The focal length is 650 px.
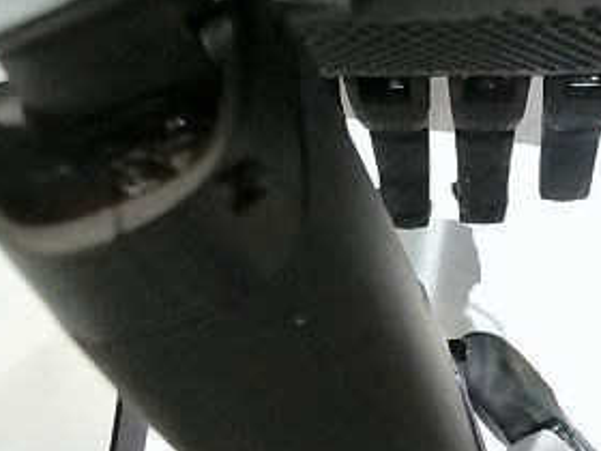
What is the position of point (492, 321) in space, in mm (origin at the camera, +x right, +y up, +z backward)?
(200, -97, -659)

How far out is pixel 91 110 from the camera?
55 mm

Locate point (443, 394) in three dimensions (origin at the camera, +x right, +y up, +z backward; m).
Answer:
(0.018, -0.021, -0.079)

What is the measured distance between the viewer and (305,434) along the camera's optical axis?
66 millimetres

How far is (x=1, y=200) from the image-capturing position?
56 mm

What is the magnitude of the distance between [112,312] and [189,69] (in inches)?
0.77

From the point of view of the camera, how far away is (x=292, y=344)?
0.059 m

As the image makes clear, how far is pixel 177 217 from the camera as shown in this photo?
0.050 meters

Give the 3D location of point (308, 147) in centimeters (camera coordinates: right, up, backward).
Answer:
(0.1, 0.6, -5.4)

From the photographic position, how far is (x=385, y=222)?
0.218 feet

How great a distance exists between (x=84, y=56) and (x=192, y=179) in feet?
0.037

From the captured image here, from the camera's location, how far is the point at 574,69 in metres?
0.086

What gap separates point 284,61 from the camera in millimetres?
55

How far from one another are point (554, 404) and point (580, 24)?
0.621 metres

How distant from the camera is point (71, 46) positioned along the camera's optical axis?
5.2 centimetres
